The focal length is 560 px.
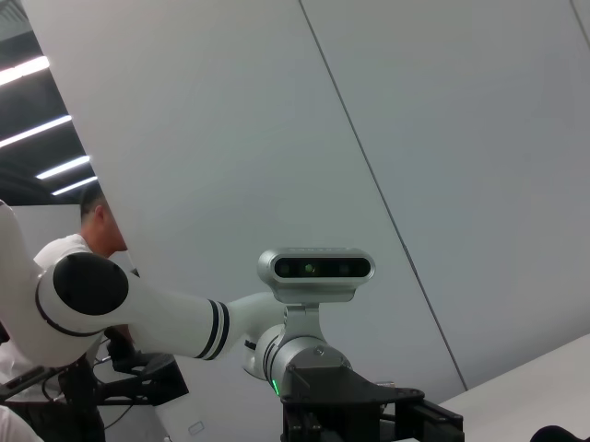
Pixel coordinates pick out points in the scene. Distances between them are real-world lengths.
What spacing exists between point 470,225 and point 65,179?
3.512m

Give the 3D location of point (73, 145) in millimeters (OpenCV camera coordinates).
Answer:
(-1502, -508, 3717)

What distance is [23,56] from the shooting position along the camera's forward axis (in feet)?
9.090

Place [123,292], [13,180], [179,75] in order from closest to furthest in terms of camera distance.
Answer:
[123,292], [179,75], [13,180]

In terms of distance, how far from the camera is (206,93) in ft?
2.722

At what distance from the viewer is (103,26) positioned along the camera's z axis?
822mm

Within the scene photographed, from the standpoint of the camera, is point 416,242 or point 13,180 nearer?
point 416,242

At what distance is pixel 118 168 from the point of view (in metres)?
0.826

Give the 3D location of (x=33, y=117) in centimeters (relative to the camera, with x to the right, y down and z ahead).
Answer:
(-159.0, -62.8, 335.7)

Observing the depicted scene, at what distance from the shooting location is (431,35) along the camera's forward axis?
834 millimetres

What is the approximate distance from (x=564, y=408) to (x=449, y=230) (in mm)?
297

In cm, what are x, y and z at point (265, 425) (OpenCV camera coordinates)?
(-5.2, 30.3, 83.5)

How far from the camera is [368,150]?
84.0 centimetres

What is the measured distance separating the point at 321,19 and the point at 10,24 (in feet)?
7.279

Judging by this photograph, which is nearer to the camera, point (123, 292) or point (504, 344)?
point (123, 292)

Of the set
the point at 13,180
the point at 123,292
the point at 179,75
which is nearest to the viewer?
the point at 123,292

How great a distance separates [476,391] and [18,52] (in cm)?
273.4

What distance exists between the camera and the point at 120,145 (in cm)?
82.6

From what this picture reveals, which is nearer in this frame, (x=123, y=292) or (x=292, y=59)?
(x=123, y=292)

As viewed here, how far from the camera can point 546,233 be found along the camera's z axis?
85.3 centimetres

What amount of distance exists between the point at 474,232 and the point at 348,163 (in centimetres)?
21.9

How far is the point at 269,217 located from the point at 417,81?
30.0cm

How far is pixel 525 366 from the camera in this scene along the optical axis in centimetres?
80.6
